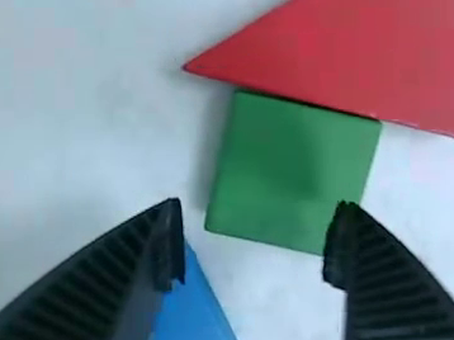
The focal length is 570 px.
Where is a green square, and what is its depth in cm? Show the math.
Position in the image: (291, 164)
Opposite edges: (217, 158), (363, 193)
Size in the image = sqrt((363 - 217)^2 + (193 - 158)^2) = 150 px
Real size ≈ 3.8 cm
Distance from the camera = focal length * real size / size in the image = 570 * 3.8 / 150 = 14.4 cm
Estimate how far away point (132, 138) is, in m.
0.158
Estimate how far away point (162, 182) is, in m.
0.159
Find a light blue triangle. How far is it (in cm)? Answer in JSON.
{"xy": [194, 336], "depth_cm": 15.6}
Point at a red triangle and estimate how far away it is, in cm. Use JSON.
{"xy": [401, 42], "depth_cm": 14.2}
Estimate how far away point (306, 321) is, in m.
0.163
